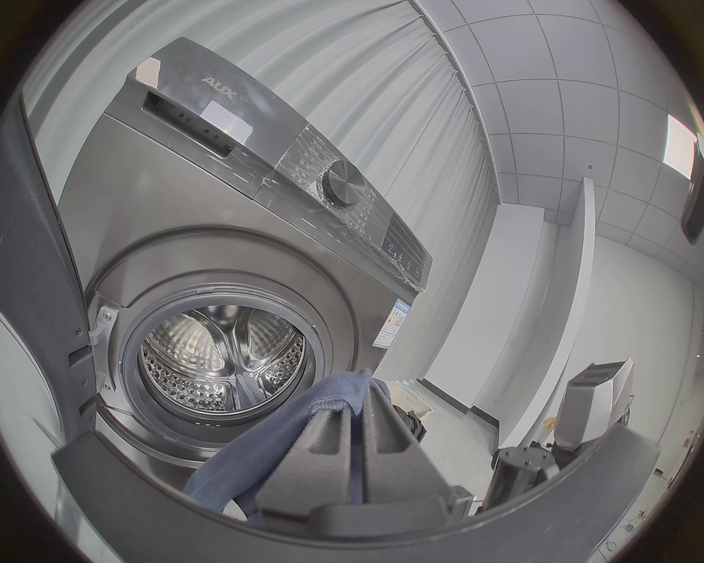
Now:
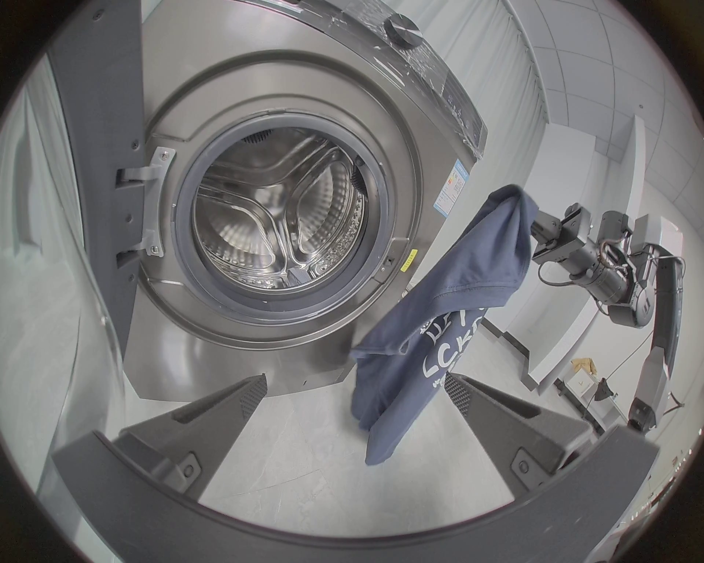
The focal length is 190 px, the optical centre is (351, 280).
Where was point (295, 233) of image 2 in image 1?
[244, 343]
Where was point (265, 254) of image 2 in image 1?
[215, 359]
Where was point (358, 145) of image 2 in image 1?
[290, 315]
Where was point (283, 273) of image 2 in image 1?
[232, 378]
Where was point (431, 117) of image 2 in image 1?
[369, 272]
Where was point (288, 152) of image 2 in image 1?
hidden
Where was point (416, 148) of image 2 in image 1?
[352, 303]
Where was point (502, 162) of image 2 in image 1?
[457, 250]
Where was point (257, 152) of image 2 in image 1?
hidden
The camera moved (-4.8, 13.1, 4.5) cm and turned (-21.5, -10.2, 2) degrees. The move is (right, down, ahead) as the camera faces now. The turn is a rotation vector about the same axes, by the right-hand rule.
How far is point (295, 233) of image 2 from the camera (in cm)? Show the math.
Same point in image 1: (244, 343)
Lens distortion: too large to triangulate
Estimated depth ≈ 55.3 cm
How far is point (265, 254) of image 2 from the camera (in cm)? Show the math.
Same point in image 1: (215, 359)
Lens distortion: too large to triangulate
Estimated depth ≈ 54.4 cm
